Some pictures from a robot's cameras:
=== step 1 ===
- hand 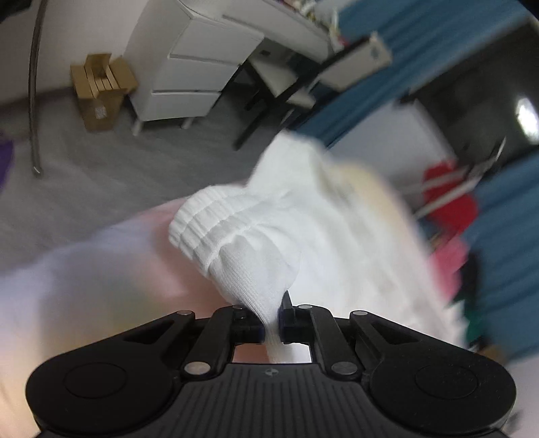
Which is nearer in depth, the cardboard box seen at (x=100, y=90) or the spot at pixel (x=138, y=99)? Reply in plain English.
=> The cardboard box seen at (x=100, y=90) is closer.
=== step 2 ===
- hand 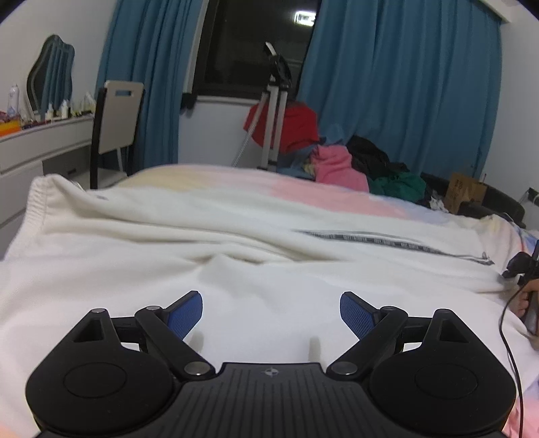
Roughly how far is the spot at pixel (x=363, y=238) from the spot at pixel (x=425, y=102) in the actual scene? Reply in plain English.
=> They're about 1.58m apart.
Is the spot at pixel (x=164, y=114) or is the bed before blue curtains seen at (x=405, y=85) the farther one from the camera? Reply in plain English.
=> That would be the spot at pixel (x=164, y=114).
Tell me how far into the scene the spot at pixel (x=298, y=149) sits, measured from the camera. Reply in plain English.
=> The camera is 1.52m from the spot at pixel (x=298, y=149).
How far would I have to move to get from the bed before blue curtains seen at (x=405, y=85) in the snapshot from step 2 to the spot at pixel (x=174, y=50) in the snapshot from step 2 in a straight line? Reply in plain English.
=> 1.66m
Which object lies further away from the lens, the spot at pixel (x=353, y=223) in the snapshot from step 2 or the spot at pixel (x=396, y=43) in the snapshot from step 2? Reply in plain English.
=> The spot at pixel (x=396, y=43) in the snapshot from step 2 is the more distant one.
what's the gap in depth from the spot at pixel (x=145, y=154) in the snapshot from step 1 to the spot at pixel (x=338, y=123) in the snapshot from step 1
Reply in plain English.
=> Just about 0.70m.
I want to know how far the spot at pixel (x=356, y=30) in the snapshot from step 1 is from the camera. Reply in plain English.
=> Approximately 1.31m.
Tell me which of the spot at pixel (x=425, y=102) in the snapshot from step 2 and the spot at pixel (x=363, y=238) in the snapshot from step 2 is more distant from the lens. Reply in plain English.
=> It's the spot at pixel (x=425, y=102) in the snapshot from step 2.
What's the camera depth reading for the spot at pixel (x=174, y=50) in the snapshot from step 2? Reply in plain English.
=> Roughly 1.36m from the viewpoint.
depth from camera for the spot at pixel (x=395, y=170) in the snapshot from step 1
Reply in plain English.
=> Its depth is about 1.67m.
